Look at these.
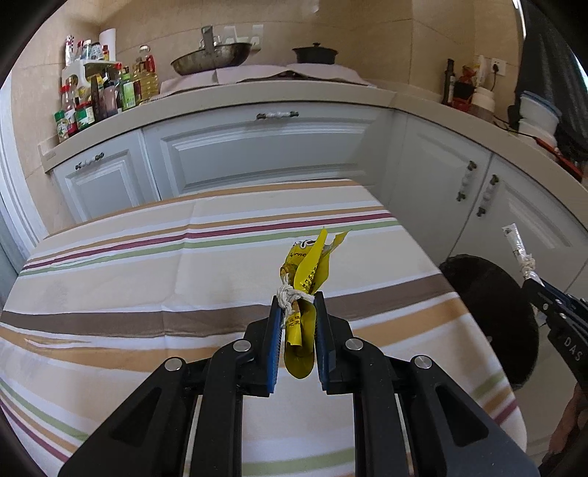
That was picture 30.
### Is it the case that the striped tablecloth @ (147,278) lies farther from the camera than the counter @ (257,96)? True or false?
False

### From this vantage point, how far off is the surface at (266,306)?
About 19.9 centimetres

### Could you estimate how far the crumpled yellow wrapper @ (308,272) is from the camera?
About 11.9 centimetres

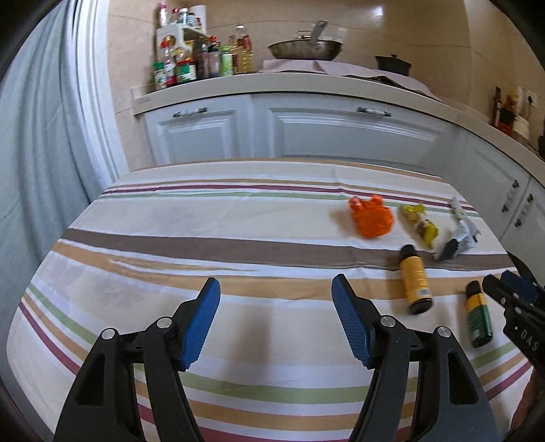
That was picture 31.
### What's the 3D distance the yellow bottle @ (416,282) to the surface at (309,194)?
About 18.6 centimetres

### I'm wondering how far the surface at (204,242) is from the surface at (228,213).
About 5.5 centimetres

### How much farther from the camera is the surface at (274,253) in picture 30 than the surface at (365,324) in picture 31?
17.9 centimetres

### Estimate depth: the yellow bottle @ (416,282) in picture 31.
About 14.8 centimetres

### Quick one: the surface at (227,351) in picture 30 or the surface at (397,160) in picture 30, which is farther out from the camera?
The surface at (397,160) in picture 30

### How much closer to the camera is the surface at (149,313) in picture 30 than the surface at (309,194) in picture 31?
10.7 centimetres

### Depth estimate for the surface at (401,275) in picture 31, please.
About 17.8 centimetres

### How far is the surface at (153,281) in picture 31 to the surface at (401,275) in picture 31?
About 24.5 centimetres

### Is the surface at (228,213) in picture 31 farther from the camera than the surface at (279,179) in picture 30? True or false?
False

